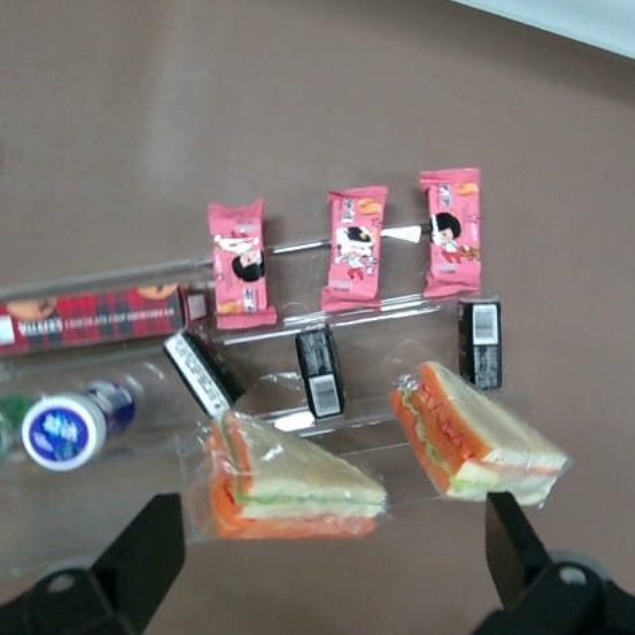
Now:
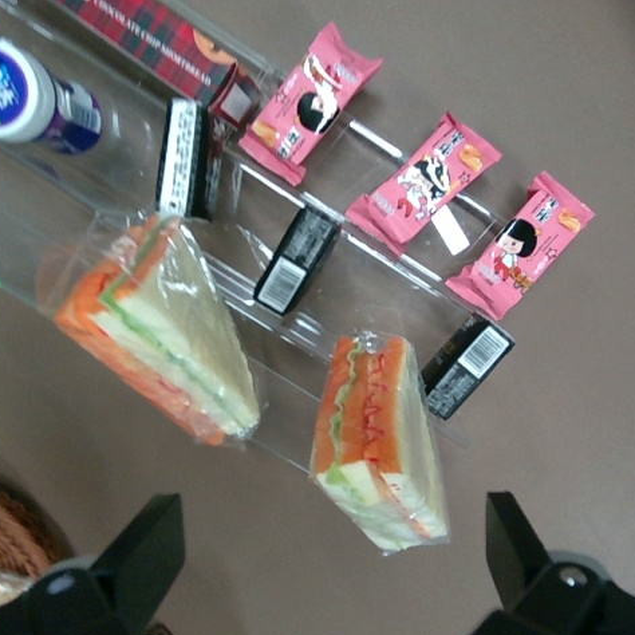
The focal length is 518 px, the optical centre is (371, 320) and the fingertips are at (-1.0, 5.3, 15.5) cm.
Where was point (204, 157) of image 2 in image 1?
[210, 360]
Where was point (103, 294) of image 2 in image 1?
[235, 497]
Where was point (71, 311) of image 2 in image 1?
[225, 522]
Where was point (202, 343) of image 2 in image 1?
[311, 474]
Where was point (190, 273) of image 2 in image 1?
[268, 439]
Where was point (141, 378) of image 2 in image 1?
[295, 527]
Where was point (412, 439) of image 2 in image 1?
[484, 421]
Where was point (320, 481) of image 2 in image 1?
[452, 495]
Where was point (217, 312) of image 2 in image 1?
[302, 447]
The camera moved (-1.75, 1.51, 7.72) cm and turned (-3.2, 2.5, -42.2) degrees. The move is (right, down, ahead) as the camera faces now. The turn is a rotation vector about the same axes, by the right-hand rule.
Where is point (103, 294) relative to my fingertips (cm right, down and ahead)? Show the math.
Same point in image 1: (235, 497)
Lens distortion: small
With the camera's turn undone = (235, 497) rotated by (3.2, -2.5, 42.2) degrees = (140, 325)
Disparity in x = 140 − 103 = 37 px
Pixels from centre = 140 − 371 = -231 px
Depth = (focal length × move right − pixels from centre × move ahead) ÷ disparity = (518 × (-1.75) − (-231) × 7.72) ÷ 37 = (-906.5 − (-1783.32)) ÷ 37 = 876.82 ÷ 37 = 23.7 cm
Right of the camera = (x − centre x) × depth ÷ focal length = (103 − 371) × 23.7 ÷ 518 = -12.3 cm
Down from the camera = (y − centre y) × depth ÷ focal length = (294 − 320) × 23.7 ÷ 518 = -1.2 cm
From the fingertips = (right, down, depth) − fingertips = (-12.3, -1.2, 23.7) − (-1.0, 5.3, 15.5) = (-11.3, -6.5, 8.2) cm
Would closing now pinch that exact spot? no
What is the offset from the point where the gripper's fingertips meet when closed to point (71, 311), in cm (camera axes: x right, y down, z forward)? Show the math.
Same point in image 1: (225, 522)
Lens distortion: small
With the camera's turn undone = (225, 522) rotated by (3.2, -2.5, 42.2) degrees = (115, 337)
Disparity in x = 115 − 71 = 44 px
Pixels from centre = 115 − 371 = -256 px
Depth = (focal length × move right − pixels from centre × move ahead) ÷ disparity = (518 × (-1.75) − (-256) × 7.72) ÷ 44 = (-906.5 − (-1976.32)) ÷ 44 = 1069.82 ÷ 44 = 24.3 cm
Right of the camera = (x − centre x) × depth ÷ focal length = (71 − 371) × 24.3 ÷ 518 = -14.1 cm
Down from the camera = (y − centre y) × depth ÷ focal length = (311 − 320) × 24.3 ÷ 518 = -0.4 cm
From the fingertips = (right, down, depth) − fingertips = (-14.1, -0.4, 24.3) − (-1.0, 5.3, 15.5) = (-13.1, -5.7, 8.8) cm
Would closing now pinch that exact spot? no
